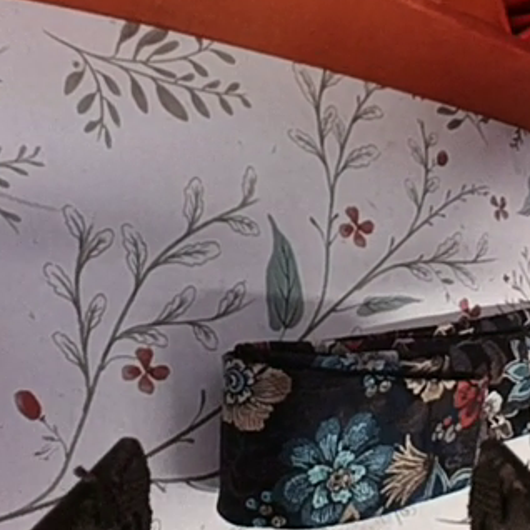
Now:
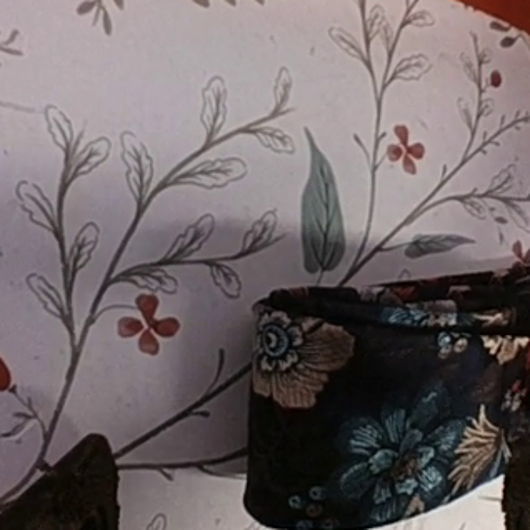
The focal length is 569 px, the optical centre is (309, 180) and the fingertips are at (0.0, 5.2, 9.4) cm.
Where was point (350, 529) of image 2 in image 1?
[295, 527]
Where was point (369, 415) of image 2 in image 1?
[305, 438]
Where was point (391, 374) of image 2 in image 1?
[323, 407]
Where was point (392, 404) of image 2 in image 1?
[325, 429]
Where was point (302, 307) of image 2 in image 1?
[254, 356]
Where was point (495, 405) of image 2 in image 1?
[423, 436]
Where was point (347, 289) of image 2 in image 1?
[305, 342]
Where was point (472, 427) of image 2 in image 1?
[400, 452]
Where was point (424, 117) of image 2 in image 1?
[373, 198]
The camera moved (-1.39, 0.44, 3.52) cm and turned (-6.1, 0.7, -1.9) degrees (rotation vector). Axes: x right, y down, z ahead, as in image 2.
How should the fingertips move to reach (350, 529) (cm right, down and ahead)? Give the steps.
Match in image 1: (295, 527)
Lens distortion: too large to triangulate
Depth by eye ≈ 9.4 cm
Right of the camera ≈ 0.8 cm
Down from the camera ≈ 6.6 cm
From the fingertips = (right, down, depth) − fingertips = (0.8, 6.6, 9.4) − (0.0, 5.2, 9.4) = (0.8, 1.4, 0.0) cm
Between the fingers? maybe
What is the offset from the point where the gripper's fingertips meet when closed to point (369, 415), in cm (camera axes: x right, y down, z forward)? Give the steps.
Match in image 1: (305, 438)
Lens distortion: significant, but it mostly cancels in the depth
With the camera's turn undone = (305, 438) rotated by (6.1, -0.7, 1.9) degrees = (291, 368)
Parallax in x = 291 − 369 = -78 px
Pixels from centre = 291 − 309 = -18 px
Depth = (focal length × move right − pixels from centre × move ahead) / parallax = (569 × (-1.39) − (-18) × 3.52) / (-78) = (-790.91 − (-63.36)) / (-78) = -727.55 / (-78) = 9.3 cm
Right of the camera ≈ 1.0 cm
Down from the camera ≈ 4.1 cm
From the fingertips = (right, down, depth) − fingertips = (1.0, 4.1, 9.3) − (0.0, 5.2, 9.4) = (1.0, -1.1, -0.1) cm
Between the fingers? yes
